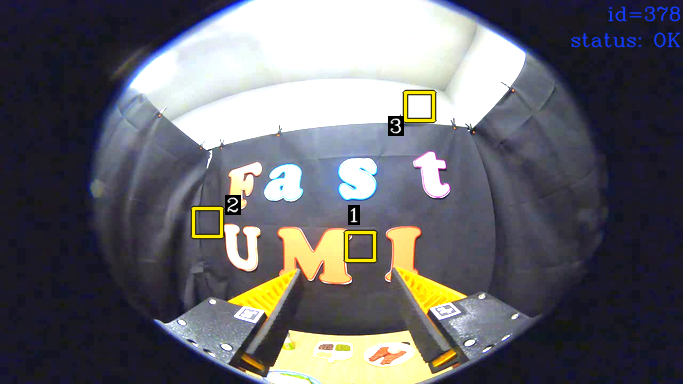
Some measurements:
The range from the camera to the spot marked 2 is ninety-five centimetres.
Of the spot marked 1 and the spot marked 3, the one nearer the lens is the spot marked 1.
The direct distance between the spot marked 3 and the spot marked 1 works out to one hundred seventy-five centimetres.
